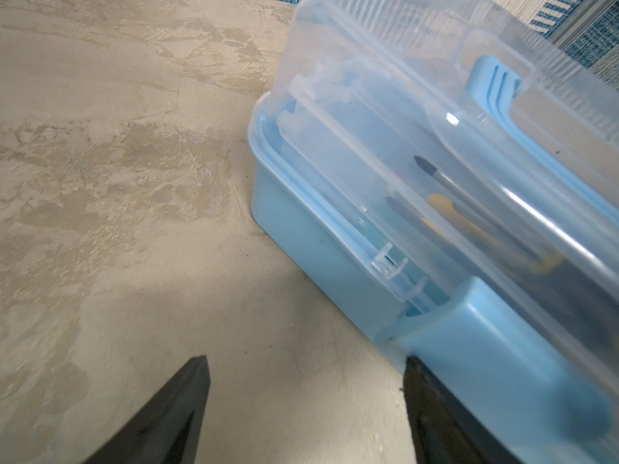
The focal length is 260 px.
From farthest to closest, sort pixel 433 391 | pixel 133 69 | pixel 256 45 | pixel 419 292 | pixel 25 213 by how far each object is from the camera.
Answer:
pixel 256 45, pixel 133 69, pixel 25 213, pixel 419 292, pixel 433 391

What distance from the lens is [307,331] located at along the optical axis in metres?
0.164

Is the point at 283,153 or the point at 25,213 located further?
the point at 25,213

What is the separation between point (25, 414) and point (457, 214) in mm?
196

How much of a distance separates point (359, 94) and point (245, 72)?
20.6cm

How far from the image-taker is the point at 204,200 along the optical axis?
0.181 meters

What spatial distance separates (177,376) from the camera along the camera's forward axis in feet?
0.271

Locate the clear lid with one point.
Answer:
(390, 100)

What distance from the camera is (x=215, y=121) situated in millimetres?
215

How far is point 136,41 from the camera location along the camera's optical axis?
228 millimetres

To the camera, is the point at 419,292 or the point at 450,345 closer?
the point at 450,345

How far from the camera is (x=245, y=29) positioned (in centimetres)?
28.4

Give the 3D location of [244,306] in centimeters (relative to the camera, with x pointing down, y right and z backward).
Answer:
(4.2, -4.0, -15.9)

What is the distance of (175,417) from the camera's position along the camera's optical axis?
74mm

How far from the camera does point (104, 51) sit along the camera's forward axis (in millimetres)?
213

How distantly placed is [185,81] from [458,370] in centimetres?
26.7

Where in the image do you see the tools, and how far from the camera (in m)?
[449, 181], 0.091 m

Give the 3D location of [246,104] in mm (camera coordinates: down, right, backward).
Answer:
(-110, -58, -235)

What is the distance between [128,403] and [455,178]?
6.67 inches
